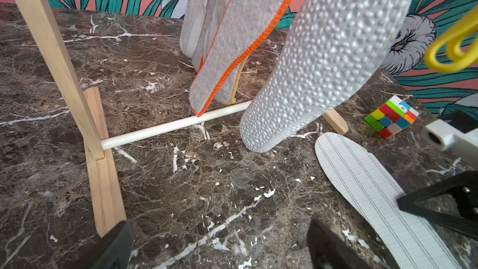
Q: How far off is the felt insole @ (245, 25) from the hand's fingertips?
Options: 10.0 cm | 18.3 cm
A: 18.3 cm
Q: The dimpled insole @ (329, 49) sideways from the fingers: how far?
Options: 9.1 cm to the right | 9.1 cm to the left
A: 9.1 cm to the right
Q: How big a vertical shift, in the gripper's own frame, aims the gripper at the dimpled insole @ (329, 49)?
Options: 6.4 cm up | 6.4 cm down
A: 6.4 cm up
